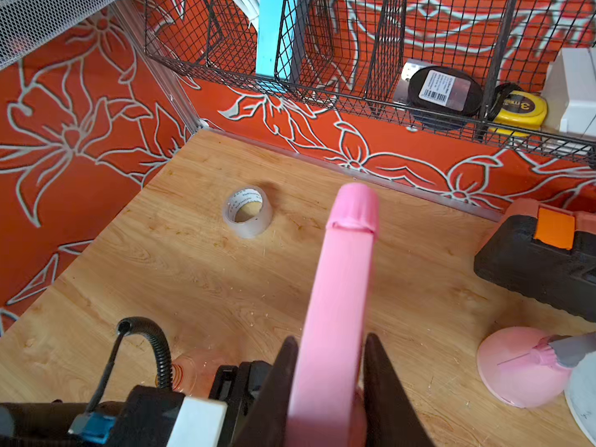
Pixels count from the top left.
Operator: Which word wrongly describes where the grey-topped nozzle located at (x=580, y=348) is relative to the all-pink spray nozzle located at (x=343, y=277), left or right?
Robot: Left.
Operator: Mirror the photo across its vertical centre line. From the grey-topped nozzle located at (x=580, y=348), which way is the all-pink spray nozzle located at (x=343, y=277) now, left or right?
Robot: Right.
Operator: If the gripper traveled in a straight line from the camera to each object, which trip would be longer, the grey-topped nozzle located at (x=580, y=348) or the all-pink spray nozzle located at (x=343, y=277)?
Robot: The grey-topped nozzle.
